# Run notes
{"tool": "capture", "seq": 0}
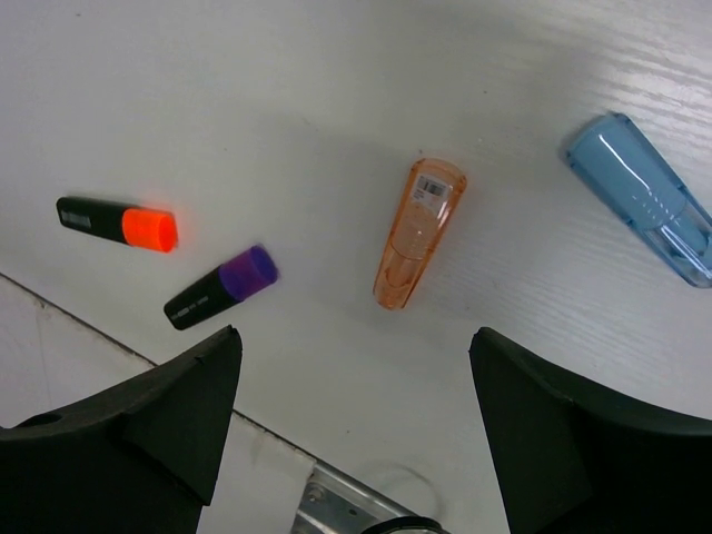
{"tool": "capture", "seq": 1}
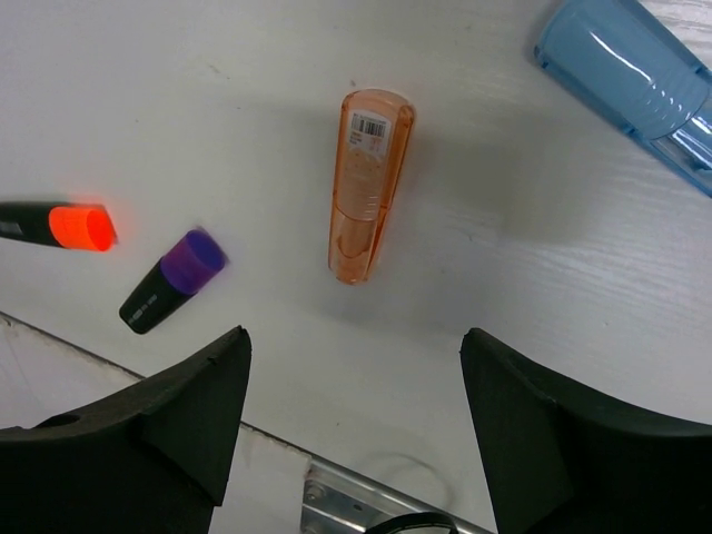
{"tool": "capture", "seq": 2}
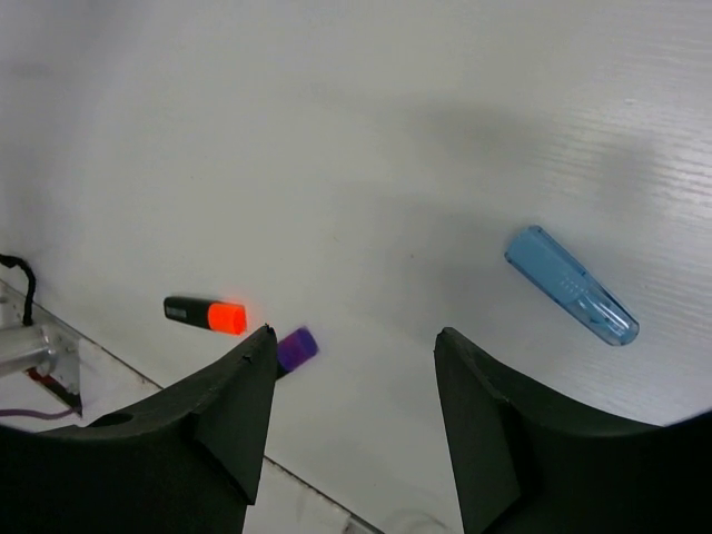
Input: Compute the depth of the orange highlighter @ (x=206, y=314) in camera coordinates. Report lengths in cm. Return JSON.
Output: {"answer_cm": 40.4}
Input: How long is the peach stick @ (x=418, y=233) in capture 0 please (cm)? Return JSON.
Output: {"answer_cm": 8.4}
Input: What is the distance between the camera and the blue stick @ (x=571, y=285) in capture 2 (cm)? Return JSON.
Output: {"answer_cm": 24.5}
